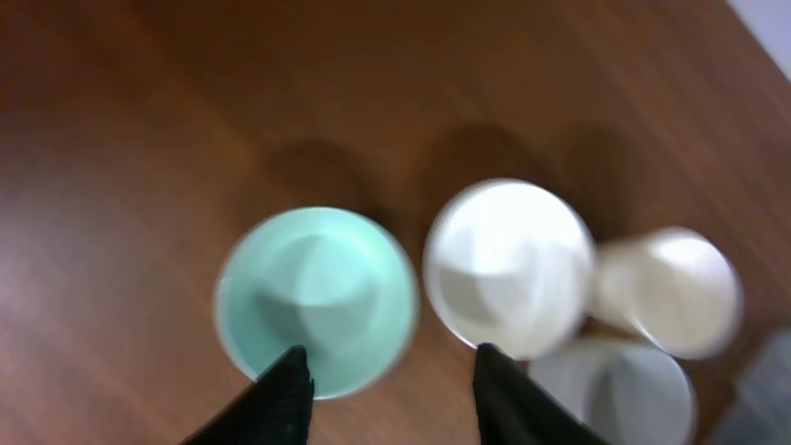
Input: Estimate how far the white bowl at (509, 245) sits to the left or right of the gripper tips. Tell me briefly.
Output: Something like 91 millimetres right.
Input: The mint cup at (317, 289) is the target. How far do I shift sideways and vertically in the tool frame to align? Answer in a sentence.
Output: It's 59 millimetres left and 102 millimetres down in the gripper's frame.
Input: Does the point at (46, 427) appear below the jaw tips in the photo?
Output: Yes.
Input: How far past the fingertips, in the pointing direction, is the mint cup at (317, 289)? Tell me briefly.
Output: 174 millimetres forward.
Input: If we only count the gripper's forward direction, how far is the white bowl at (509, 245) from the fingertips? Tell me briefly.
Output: Approx. 213 millimetres.
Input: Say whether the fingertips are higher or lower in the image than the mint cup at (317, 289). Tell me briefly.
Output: The fingertips are lower in the image.
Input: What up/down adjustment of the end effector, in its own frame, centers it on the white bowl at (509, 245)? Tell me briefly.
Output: Move the gripper 86 millimetres down.
